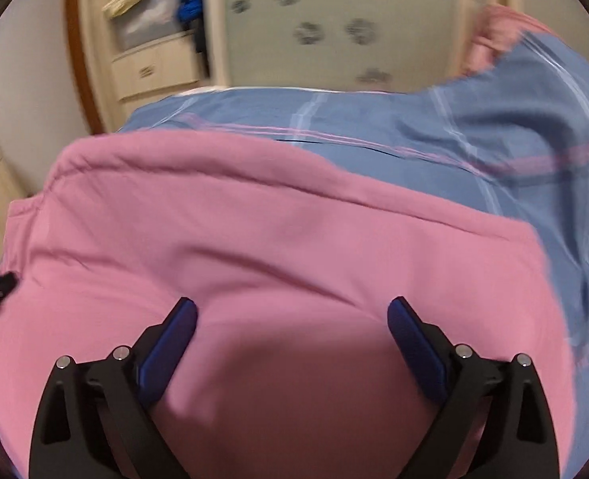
What is the depth value of the wardrobe located at (155, 65), in millimeters? Roughly is fine. Tell me briefly. Answer: 671 millimeters from the camera.
Which one is farther, camera-wise: point (110, 102) or point (346, 56)? Answer in a sentence. Answer: Point (110, 102) is farther.
How far does point (177, 354) lie from the point of view of this shot, in millimeters? Roughly is fine. Tell me briefly. Answer: About 88 millimeters from the camera.
What distance separates point (287, 28) from the camera, in millimeters? Roughly is fine. Tell me briefly. Answer: Looks like 538 millimeters.
